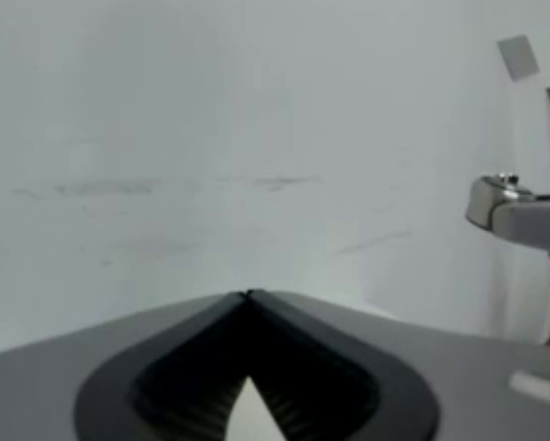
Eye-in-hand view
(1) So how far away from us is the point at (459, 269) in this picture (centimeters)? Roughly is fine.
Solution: 94
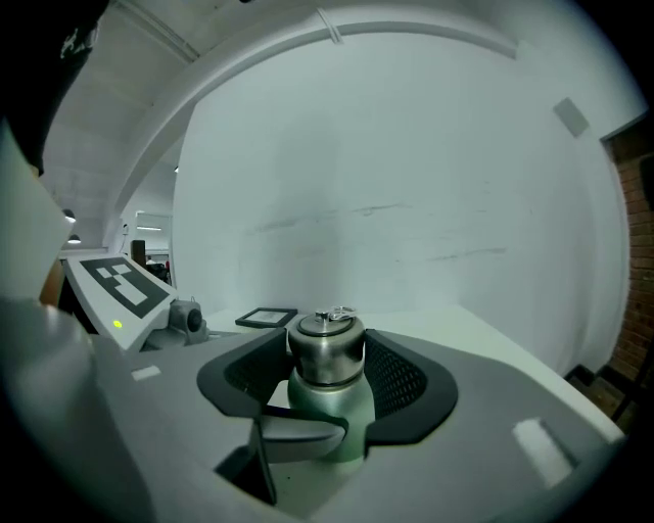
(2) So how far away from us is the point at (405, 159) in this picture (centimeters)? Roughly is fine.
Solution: 37
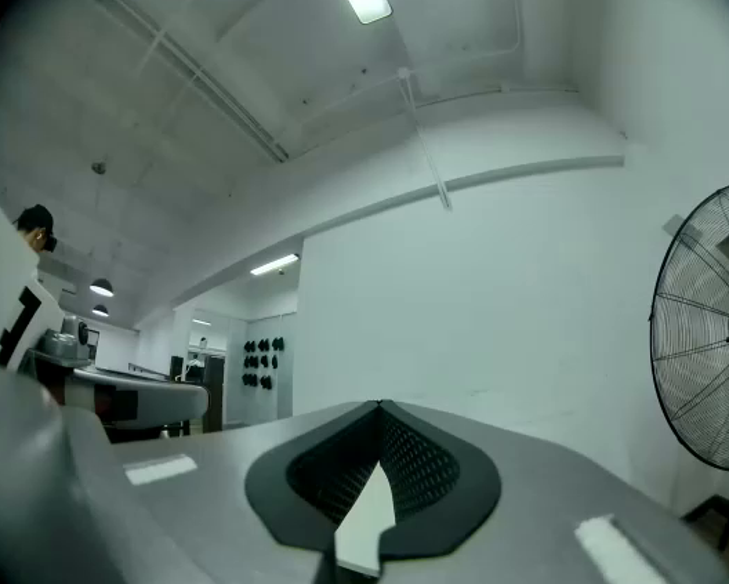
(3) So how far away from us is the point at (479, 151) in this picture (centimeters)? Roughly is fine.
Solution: 104
